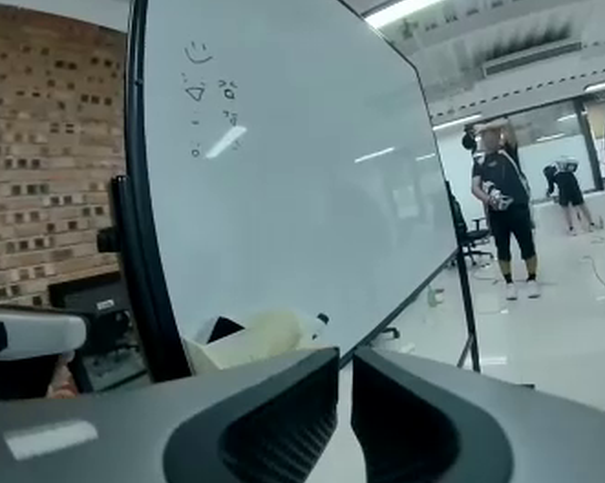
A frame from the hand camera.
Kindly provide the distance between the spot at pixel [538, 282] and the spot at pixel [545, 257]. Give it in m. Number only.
0.81
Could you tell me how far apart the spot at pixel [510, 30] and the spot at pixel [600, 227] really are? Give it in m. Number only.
2.95
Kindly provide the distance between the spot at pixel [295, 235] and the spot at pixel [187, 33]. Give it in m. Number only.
0.32
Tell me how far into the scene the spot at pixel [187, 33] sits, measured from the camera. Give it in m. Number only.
0.30
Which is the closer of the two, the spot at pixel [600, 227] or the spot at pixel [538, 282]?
spot at pixel [538, 282]
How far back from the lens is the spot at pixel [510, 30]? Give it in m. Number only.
1.92
